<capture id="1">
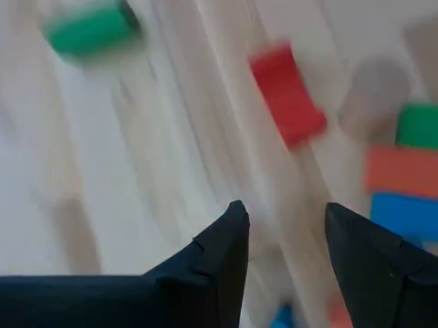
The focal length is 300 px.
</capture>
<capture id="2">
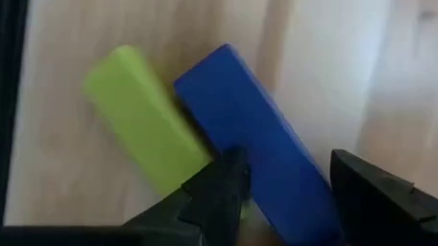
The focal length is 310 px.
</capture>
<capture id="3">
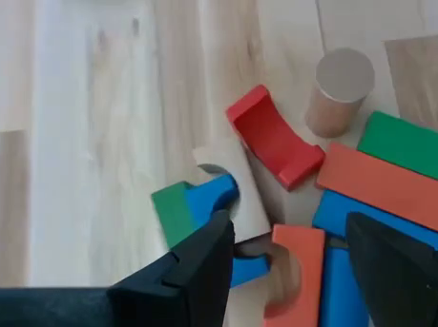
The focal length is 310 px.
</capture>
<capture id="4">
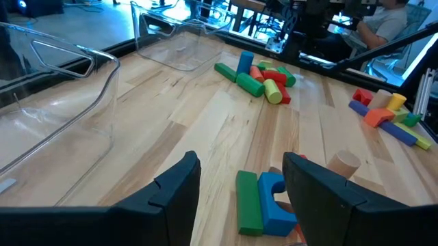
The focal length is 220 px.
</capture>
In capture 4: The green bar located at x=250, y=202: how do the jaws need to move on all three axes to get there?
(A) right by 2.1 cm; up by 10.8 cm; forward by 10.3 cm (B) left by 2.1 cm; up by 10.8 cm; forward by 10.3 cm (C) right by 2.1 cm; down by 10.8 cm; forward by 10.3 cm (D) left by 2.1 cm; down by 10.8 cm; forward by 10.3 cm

C

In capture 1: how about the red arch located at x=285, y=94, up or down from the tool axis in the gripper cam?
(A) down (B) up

B

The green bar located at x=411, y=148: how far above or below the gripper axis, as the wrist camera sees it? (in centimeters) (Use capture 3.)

up by 0.5 cm

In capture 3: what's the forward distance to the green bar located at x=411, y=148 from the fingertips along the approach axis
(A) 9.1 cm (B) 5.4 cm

A

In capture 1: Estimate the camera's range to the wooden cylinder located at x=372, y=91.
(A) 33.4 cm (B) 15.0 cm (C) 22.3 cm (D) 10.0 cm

B

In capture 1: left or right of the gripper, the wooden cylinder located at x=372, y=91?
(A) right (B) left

A

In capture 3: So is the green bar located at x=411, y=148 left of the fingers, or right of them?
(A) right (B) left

A

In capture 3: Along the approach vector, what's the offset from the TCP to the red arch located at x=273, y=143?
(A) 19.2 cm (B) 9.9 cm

B

